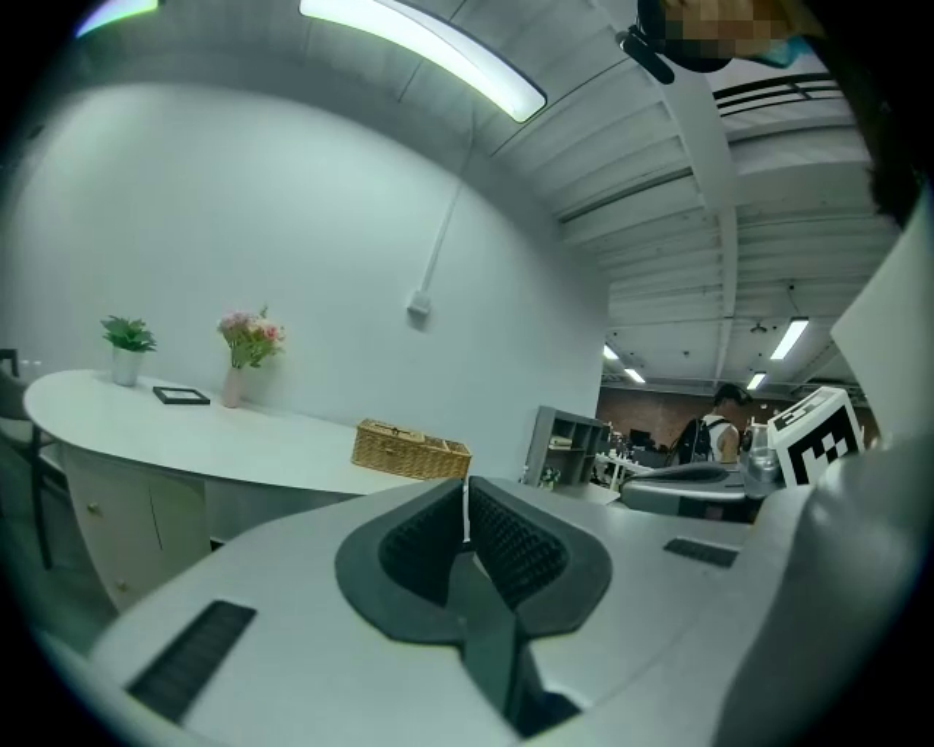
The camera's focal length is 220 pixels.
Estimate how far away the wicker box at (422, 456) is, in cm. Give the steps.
Physical span ≈ 31.0 cm
Endpoints: (354, 440), (468, 468)
Span in the image = √((468 - 354)² + (468 - 440)²) = 117 px
Depth = focal length · physical span / span in the image = 220 · 31.0 / 117 = 58.3 cm
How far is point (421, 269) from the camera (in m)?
1.028
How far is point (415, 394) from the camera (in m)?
1.036
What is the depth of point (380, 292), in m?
0.923
